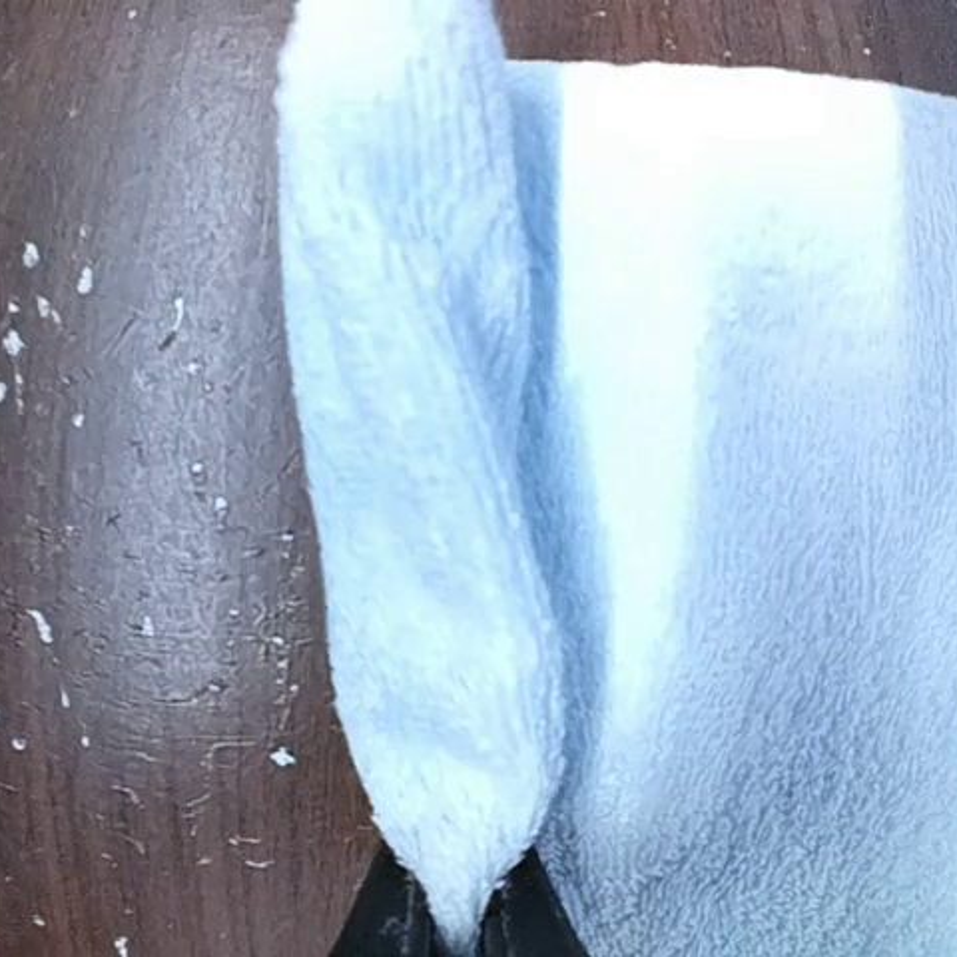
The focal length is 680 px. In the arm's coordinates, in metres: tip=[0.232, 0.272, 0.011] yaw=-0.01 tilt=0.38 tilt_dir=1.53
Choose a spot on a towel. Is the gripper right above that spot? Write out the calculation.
Towel: pixel (682, 359)
Where the gripper would land: (457, 836)
Offset right in the image ≈ 0.030 m
Offset up in the image ≈ 0.069 m
Image right, in the arm's axes = (cos(yaw), sin(yaw)) = (cos(-0.01), sin(-0.01)) = (1.000, -0.010)
Image up, in the arm's axes = (-sin(yaw), cos(yaw)) = (0.010, 1.000)
Move = offset right × image right + offset up × image up = 0.030 × (1.000, -0.010) + 0.069 × (0.010, 1.000) = (0.031, 0.069) m
New position = tip + move = (0.232, 0.272) + (0.031, 0.069) = (0.263, 0.341) m
Length of the move = √(0.031² + 0.069²) = 0.076 m
Lined up (within 0.02 m)? 0.076 ≥ 0.02, so no
